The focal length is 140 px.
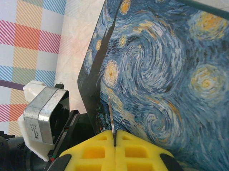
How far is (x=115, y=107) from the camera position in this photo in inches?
4.51

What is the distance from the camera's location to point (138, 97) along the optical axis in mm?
94

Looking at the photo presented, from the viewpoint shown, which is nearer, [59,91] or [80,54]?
[59,91]

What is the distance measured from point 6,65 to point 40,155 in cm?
58.4

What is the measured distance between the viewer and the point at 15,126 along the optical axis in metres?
0.669

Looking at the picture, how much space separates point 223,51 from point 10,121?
813mm

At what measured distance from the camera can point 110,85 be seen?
122mm

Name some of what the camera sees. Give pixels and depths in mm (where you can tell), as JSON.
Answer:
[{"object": "tin", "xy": [161, 71], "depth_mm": 80}, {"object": "key ring", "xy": [111, 114]}]

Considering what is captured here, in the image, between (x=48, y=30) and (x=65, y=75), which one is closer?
(x=65, y=75)

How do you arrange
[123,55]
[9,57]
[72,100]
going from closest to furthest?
[123,55] → [72,100] → [9,57]

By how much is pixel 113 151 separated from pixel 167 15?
0.254 ft

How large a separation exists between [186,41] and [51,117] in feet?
0.360

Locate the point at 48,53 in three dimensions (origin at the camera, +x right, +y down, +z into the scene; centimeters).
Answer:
(-29.6, -15.2, 64.0)

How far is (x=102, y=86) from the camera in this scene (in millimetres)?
134

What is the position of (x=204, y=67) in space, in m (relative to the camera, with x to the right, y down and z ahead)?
(0.040, -0.008, 0.061)

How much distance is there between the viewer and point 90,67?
158mm

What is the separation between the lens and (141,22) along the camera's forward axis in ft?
0.310

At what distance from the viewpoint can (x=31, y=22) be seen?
0.570m
